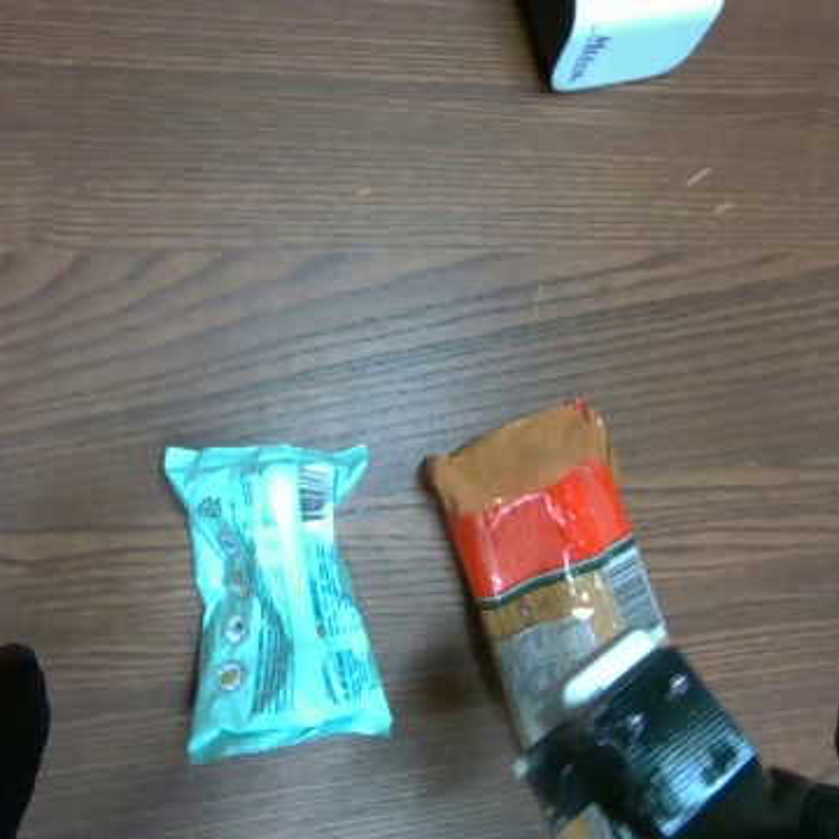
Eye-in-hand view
what sideways move puts the gripper in line with the pasta packet @ <527, 481>?

right 0.04 m

I need to line up with the teal packet @ <290, 674>. How far sideways?

left 0.06 m

Checking: how far is the pasta packet @ <527, 481> from my camera right now?

0.34 m

